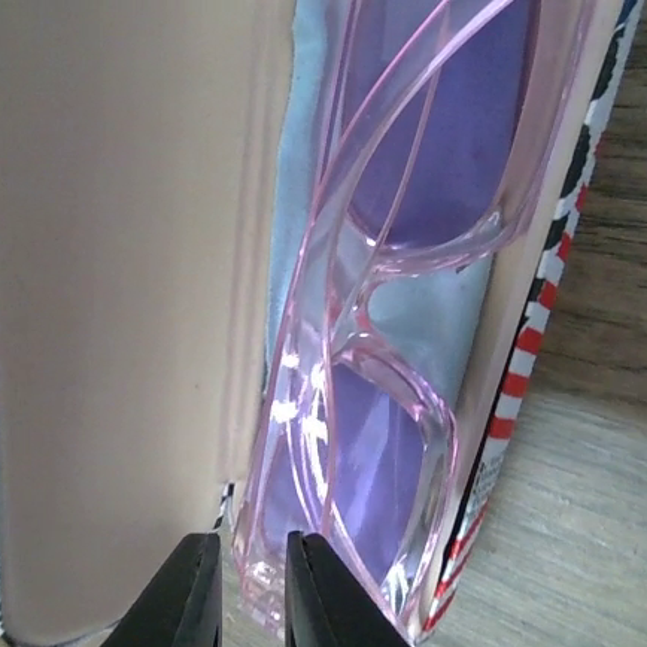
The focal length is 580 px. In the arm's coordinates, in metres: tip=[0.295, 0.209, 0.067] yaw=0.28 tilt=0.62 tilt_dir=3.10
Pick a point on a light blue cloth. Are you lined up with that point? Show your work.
Light blue cloth: pixel (427, 313)
Spot straight below the gripper: (333, 497)
Error right in the image ≈ 0.015 m
Error up in the image ≈ 0.038 m
Image right, in the arm's axes = (cos(yaw), sin(yaw)) = (cos(0.28), sin(0.28)) = (0.961, 0.276)
Image up, in the arm's axes = (-sin(yaw), cos(yaw)) = (-0.276, 0.961)
Move = error right × image right + error up × image up = 0.015 × (0.961, 0.276) + 0.038 × (-0.276, 0.961) = (0.004, 0.041) m
Goal = tip + move = (0.295, 0.209) + (0.004, 0.041) = (0.299, 0.250) m
Distance to move = √(0.004² + 0.041²) = 0.041 m
Lined up (within 0.02 m)? 0.041 ≥ 0.02, so no
